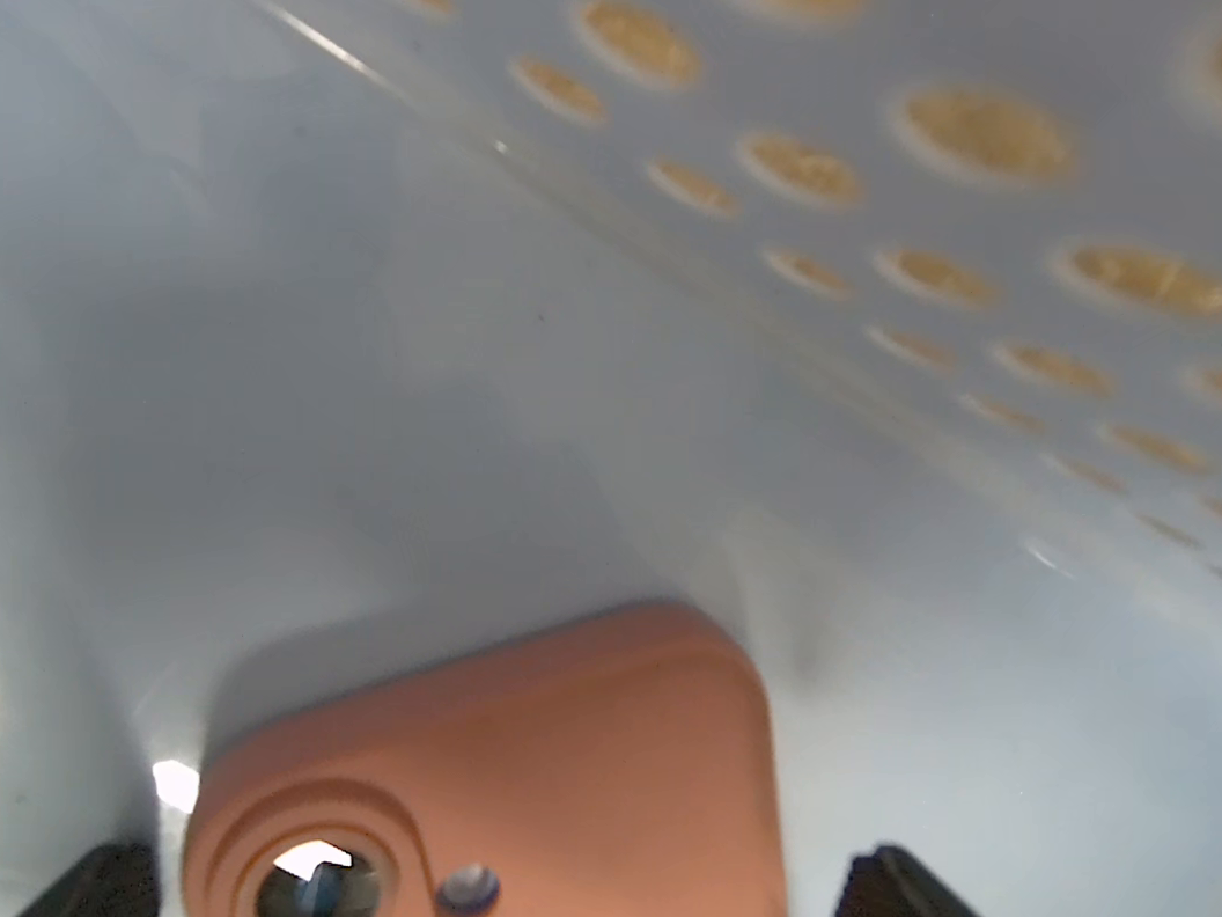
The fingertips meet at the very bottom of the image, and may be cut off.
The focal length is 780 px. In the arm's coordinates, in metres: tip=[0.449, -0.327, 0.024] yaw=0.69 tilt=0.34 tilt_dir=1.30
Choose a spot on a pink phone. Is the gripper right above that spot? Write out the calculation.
Pink phone: pixel (490, 885)
Where the gripper would land: (508, 882)
Gap right in the image ≈ -0.003 m
Gap up in the image ≈ 0.005 m
Image right, in the arm's axes = (cos(yaw), sin(yaw)) = (cos(0.69), sin(0.69)) = (0.771, 0.637)
Image up, in the arm's axes = (-sin(yaw), cos(yaw)) = (-0.637, 0.771)
Move = gap right × image right + gap up × image up = -0.003 × (0.771, 0.637) + 0.005 × (-0.637, 0.771) = (-0.005, 0.002) m
Target = tip + move = (0.449, -0.327) + (-0.005, 0.002) = (0.444, -0.325) m
Length of the move = √((-0.005)² + 0.002²) = 0.005 m
Lined up (within 0.02 m)? 0.005 < 0.02, so yes
